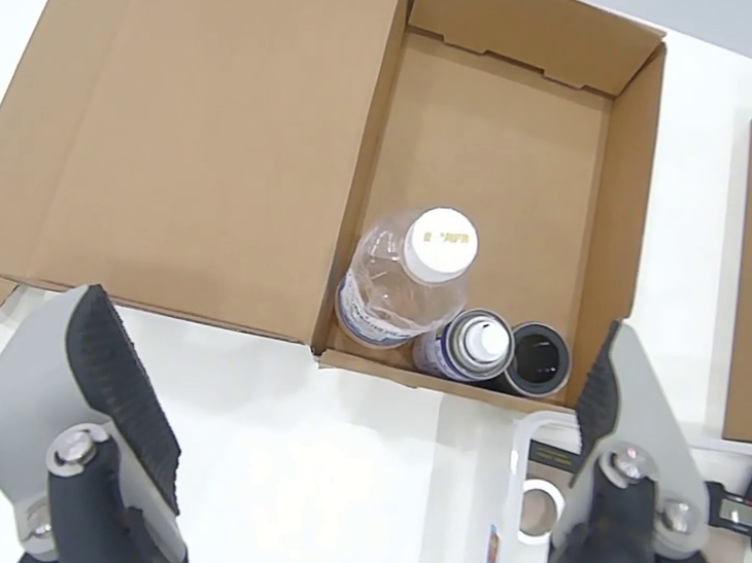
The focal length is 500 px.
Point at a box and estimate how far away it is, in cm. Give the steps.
Position in the image: (242, 77)
Opposite edges: (14, 77), (650, 168)
Size in pixels = √((650 - 14)² + (168 - 77)²) = 642 px
True size ≈ 49.5 cm
Depth = focal length × true size / size in pixels = 500 × 49.5 / 642 = 38.6 cm
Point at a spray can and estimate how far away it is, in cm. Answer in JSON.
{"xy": [476, 346], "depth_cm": 29.8}
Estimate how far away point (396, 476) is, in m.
0.378
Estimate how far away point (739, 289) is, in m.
0.444
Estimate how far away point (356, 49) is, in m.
0.354
